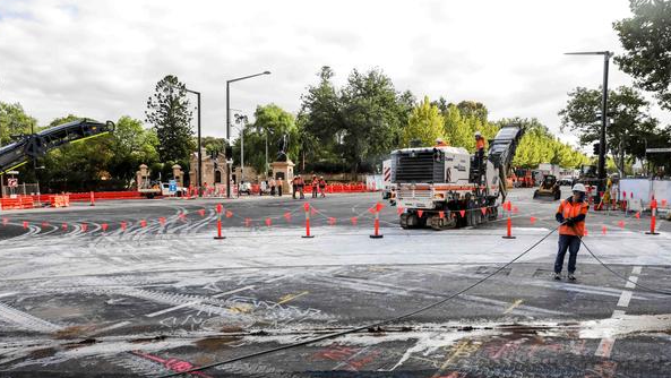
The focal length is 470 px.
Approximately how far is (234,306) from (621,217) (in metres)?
18.7

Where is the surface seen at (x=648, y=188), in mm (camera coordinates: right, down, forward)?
(15207, -30, 22756)

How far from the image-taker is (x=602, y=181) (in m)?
23.9

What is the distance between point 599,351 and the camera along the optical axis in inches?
193

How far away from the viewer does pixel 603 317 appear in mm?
6093

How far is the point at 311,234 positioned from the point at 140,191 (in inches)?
1256

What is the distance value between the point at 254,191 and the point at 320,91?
2055 cm

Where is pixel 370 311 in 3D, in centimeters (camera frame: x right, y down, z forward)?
(48, 166, 637)

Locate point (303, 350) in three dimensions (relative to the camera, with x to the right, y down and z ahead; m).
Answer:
(-0.34, 1.71, 5.00)

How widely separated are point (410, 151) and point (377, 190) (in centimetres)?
3792

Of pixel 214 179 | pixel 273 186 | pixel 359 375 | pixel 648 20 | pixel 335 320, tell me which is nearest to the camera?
pixel 359 375

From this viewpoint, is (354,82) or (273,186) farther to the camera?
(354,82)

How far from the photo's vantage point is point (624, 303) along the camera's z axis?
673cm

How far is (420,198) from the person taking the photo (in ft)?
49.9

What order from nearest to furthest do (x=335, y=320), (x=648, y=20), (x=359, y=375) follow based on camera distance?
(x=359, y=375)
(x=335, y=320)
(x=648, y=20)

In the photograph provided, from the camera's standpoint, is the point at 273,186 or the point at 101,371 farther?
the point at 273,186

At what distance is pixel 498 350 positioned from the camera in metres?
4.93

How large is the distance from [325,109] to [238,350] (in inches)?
2174

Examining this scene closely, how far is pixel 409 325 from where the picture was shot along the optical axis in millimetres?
5774

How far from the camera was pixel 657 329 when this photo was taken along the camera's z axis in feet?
18.3

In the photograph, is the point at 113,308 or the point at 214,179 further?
the point at 214,179

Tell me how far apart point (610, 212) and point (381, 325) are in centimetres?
2081

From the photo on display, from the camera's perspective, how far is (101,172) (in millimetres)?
55039
